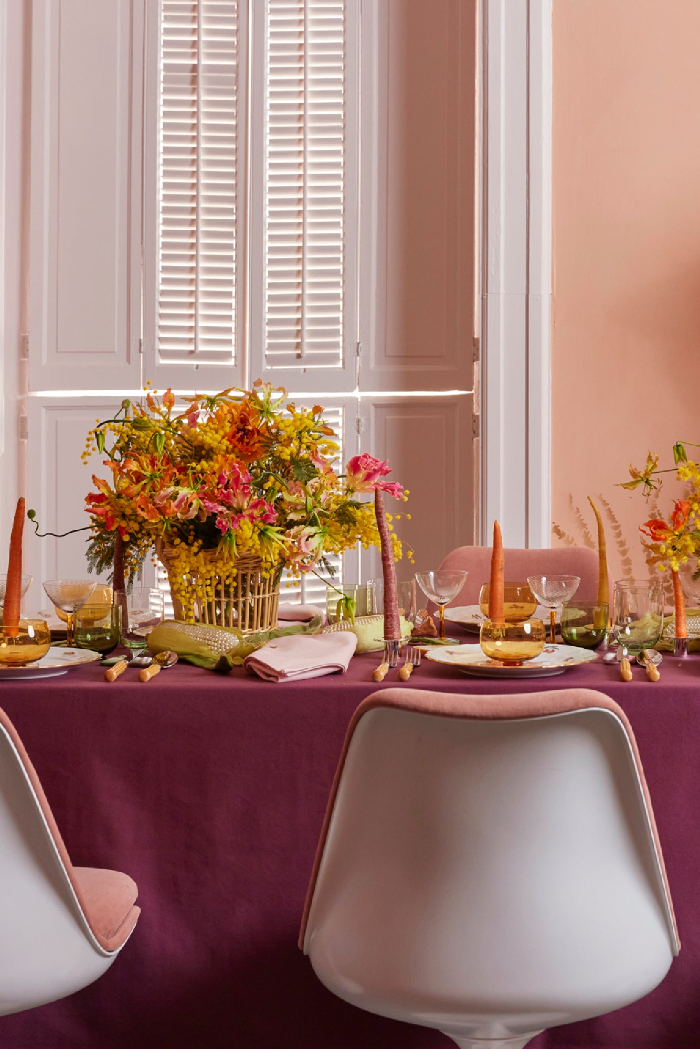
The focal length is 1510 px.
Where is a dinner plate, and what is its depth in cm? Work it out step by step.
Location: (500, 670)
Edge pixels: (427, 657), (595, 657)
Apparent size = 595 − 427 = 168 px
True size ≈ 26.4 cm
Distance = focal length × true size / apparent size = 1510 × 26.4 / 168 = 237.3 cm
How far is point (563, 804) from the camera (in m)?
1.901
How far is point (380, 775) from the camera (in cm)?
190.8
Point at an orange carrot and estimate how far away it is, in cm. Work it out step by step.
Location: (601, 559)
Edge pixels: (589, 495), (604, 603)
Apparent size = √((604 − 589)² + (603 − 495)²) = 109 px
True size ≈ 19.6 cm
Distance = focal length × true size / apparent size = 1510 × 19.6 / 109 = 271.5 cm
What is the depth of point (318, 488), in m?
2.599
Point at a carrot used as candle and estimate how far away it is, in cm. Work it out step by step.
Location: (387, 571)
Edge pixels: (378, 488), (394, 640)
Apparent size = √((394 − 378)² + (640 − 488)²) = 153 px
True size ≈ 25.3 cm
Distance = focal length × true size / apparent size = 1510 × 25.3 / 153 = 249.7 cm
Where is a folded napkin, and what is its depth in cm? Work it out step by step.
Location: (302, 656)
Edge pixels: (243, 665), (354, 646)
Apparent size = √((354 − 243)² + (665 − 646)²) = 113 px
True size ≈ 17.6 cm
Distance = focal length × true size / apparent size = 1510 × 17.6 / 113 = 235.2 cm
